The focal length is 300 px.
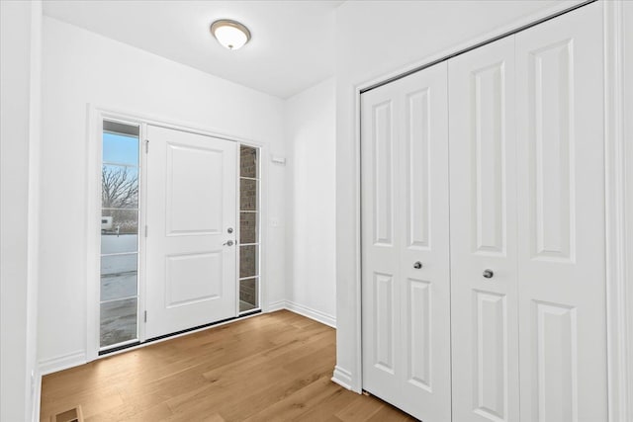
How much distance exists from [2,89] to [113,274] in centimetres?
210

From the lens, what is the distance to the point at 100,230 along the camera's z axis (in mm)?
2475

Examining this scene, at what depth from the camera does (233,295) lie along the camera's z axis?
130 inches

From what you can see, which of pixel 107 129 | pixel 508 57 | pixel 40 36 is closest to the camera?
pixel 508 57

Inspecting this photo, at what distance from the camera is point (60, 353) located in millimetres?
2260

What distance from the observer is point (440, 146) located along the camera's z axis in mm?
1599

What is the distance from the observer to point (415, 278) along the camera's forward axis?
1.71 meters

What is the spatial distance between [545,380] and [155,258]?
2.94m

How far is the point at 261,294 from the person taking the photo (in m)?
3.54

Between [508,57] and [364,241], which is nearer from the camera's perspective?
[508,57]

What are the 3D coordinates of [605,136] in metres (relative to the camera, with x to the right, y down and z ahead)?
(1.10, -0.28, 1.12)

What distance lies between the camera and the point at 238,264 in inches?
133

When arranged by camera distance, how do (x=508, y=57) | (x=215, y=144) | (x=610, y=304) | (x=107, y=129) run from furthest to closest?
(x=215, y=144), (x=107, y=129), (x=508, y=57), (x=610, y=304)

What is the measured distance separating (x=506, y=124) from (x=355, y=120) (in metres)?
0.91

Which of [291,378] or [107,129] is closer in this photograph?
[291,378]

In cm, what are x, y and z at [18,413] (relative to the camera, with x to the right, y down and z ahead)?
(-94, 64, 93)

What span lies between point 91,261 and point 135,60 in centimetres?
181

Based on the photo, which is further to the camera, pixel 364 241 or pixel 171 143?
pixel 171 143

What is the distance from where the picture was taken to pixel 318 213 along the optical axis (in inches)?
133

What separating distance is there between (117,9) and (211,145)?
1.31 m

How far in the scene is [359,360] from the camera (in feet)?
6.48

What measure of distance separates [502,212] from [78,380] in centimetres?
292

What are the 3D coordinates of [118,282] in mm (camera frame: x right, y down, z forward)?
(-1768, 635, 2631)
